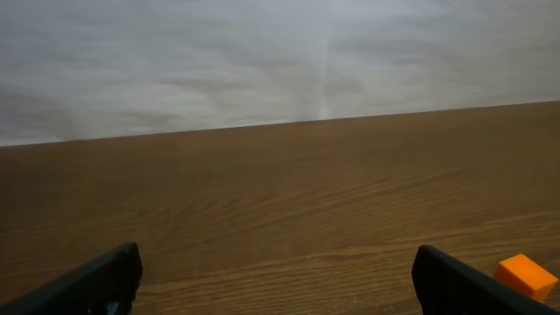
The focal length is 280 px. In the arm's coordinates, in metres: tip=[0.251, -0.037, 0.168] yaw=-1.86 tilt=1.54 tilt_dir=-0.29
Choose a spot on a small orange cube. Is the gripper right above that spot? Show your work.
Small orange cube: at (520, 274)
Spot straight below the gripper: below the image
Gap right in the image ≈ 0.187 m
Gap up in the image ≈ 0.095 m
Image right, in the arm's axes = (cos(yaw), sin(yaw)) = (cos(-1.86), sin(-1.86)) = (-0.285, -0.958)
Image up, in the arm's axes = (-sin(yaw), cos(yaw)) = (0.958, -0.285)
Move = gap right × image right + gap up × image up = 0.187 × (-0.285, -0.958) + 0.095 × (0.958, -0.285) = (0.038, -0.206) m
Goal = tip + move = (0.251, -0.037) + (0.038, -0.206) = (0.289, -0.243) m
Length of the move = √(0.038² + (-0.206)²) = 0.209 m
Lined up (within 0.02 m)? 0.209 ≥ 0.02, so no
